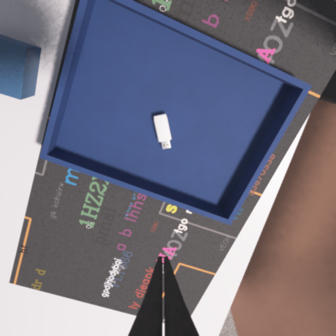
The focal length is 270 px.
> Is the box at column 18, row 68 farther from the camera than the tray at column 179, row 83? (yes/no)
No
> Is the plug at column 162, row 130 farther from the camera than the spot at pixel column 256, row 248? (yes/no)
No
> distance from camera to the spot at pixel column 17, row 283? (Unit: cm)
Approx. 48.6 cm
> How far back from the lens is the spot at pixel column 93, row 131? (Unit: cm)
Approx. 38.2 cm
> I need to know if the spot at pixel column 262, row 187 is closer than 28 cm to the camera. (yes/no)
No
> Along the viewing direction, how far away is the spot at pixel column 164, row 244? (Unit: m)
Approx. 0.460 m
